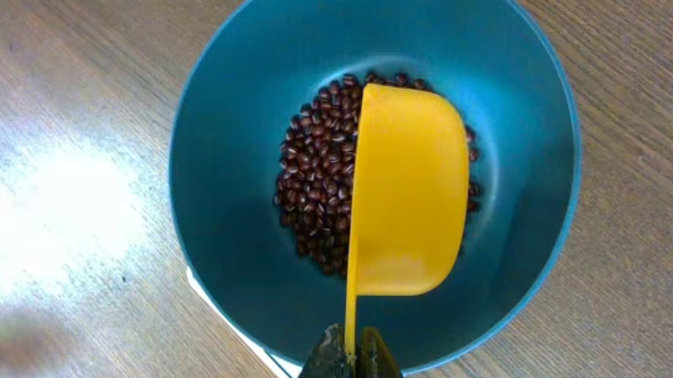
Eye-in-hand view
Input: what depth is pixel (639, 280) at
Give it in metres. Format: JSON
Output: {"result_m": 0.210}
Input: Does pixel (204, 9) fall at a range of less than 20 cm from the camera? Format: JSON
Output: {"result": false}
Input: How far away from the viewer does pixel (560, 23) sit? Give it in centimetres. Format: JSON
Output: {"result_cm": 23.1}
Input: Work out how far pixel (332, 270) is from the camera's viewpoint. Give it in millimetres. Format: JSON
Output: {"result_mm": 219}
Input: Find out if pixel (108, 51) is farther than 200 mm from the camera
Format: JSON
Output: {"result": true}
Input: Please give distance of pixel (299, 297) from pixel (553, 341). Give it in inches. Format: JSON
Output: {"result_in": 5.8}
